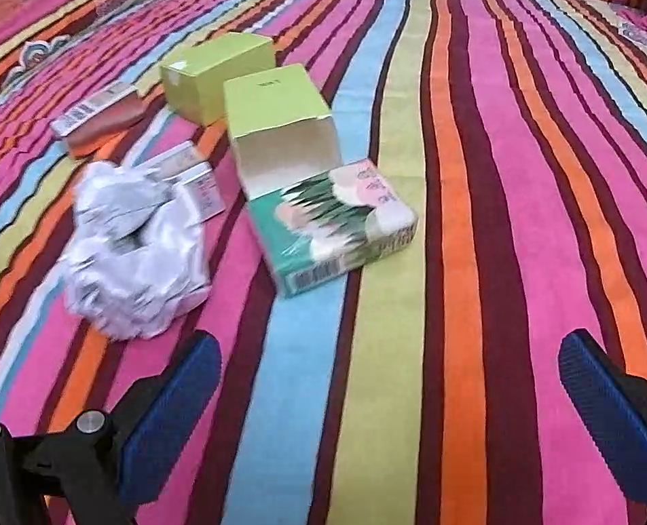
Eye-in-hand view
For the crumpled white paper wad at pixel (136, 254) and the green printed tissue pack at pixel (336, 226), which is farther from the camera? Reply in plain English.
As for the crumpled white paper wad at pixel (136, 254) and the green printed tissue pack at pixel (336, 226), the farther away is the green printed tissue pack.

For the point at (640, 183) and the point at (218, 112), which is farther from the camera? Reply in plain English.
As for the point at (640, 183) and the point at (218, 112), the farther away is the point at (218, 112).

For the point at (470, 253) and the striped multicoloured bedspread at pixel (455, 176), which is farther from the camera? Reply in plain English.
As for the point at (470, 253) and the striped multicoloured bedspread at pixel (455, 176), the farther away is the striped multicoloured bedspread at pixel (455, 176).

